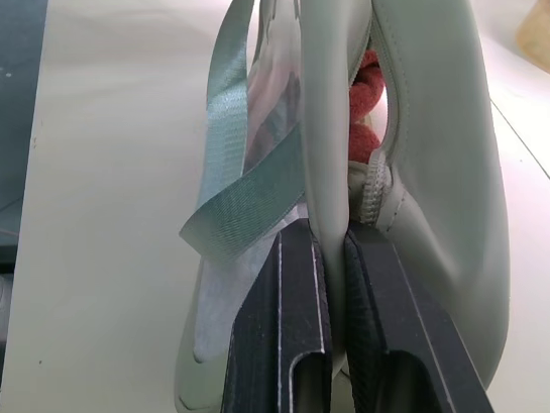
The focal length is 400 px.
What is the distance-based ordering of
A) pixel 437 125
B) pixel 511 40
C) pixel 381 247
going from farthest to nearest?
pixel 511 40 → pixel 437 125 → pixel 381 247

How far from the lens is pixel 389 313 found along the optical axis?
60 millimetres

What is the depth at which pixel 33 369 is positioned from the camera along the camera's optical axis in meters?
0.17

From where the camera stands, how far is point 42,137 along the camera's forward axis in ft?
0.85

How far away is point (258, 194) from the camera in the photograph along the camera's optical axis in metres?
0.12

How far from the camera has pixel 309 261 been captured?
7.0 centimetres

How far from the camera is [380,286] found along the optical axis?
64 millimetres

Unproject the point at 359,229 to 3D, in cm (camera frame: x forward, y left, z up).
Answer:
(7.8, -1.7, -0.5)

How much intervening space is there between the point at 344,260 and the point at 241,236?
59 millimetres

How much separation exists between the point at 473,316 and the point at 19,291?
0.642ft

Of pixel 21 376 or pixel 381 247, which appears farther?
pixel 21 376

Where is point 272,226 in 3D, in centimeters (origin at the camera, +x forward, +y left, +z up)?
(11.5, 0.1, -0.6)

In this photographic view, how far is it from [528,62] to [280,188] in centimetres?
46.1

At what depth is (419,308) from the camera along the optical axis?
0.06m

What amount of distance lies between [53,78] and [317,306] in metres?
0.31

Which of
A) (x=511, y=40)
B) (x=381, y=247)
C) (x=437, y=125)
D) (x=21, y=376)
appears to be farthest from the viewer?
(x=511, y=40)

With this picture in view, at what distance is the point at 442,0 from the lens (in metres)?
0.10

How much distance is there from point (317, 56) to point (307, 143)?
0.063 feet

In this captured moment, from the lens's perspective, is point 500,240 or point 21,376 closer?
point 500,240

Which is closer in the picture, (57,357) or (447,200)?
(447,200)

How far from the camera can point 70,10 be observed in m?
0.36

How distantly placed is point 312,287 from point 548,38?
492mm

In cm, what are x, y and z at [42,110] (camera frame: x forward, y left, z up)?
(27.4, 15.8, 6.5)
